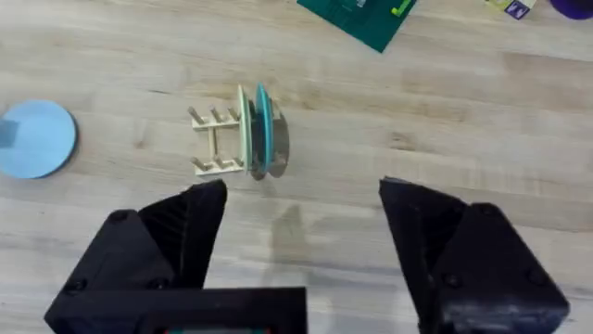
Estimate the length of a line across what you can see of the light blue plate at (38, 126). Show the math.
Real size ≈ 11.4 cm
Edges: (38, 100), (38, 176)
Size in the image = 176 − 100 = 76 px
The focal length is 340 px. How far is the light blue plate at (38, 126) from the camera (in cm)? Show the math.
Distance = focal length × real size / size in the image = 340 × 11.4 / 76 = 51.0 cm
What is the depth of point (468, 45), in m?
0.54
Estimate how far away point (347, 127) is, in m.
0.51
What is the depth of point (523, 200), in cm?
49.4
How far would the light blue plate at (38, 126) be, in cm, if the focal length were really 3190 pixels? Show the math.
Distance = focal length × real size / size in the image = 3190 × 11.4 / 76 = 478.5 cm
